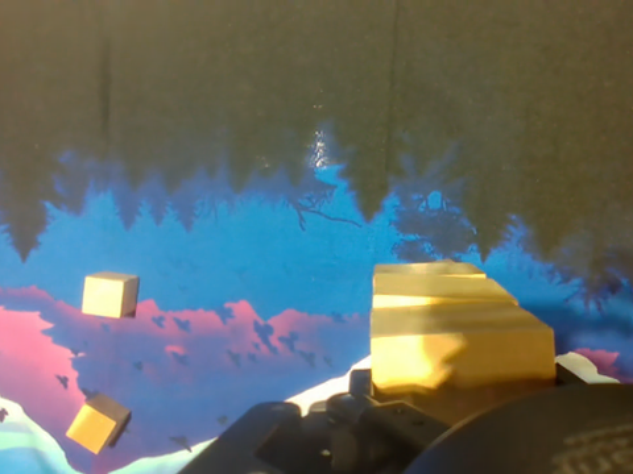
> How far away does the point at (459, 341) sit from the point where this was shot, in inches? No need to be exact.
6
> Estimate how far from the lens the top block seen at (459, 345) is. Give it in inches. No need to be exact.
6
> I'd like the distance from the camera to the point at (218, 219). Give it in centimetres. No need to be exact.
49
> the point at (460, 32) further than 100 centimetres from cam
no
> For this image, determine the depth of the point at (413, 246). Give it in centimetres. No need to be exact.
48
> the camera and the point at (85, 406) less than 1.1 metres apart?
yes
